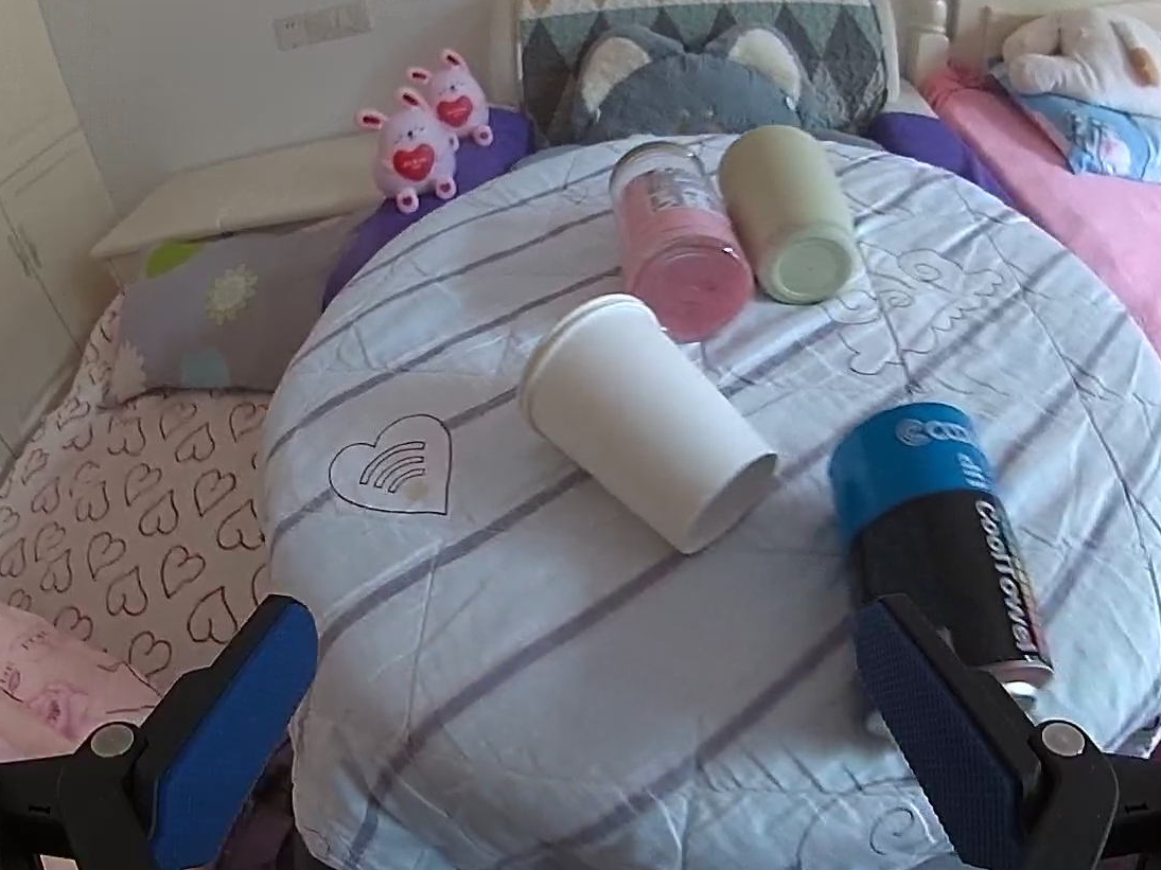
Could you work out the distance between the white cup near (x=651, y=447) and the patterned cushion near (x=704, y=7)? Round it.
106 centimetres
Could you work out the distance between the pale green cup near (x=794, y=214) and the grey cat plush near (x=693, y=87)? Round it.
72 centimetres
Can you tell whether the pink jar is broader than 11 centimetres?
no
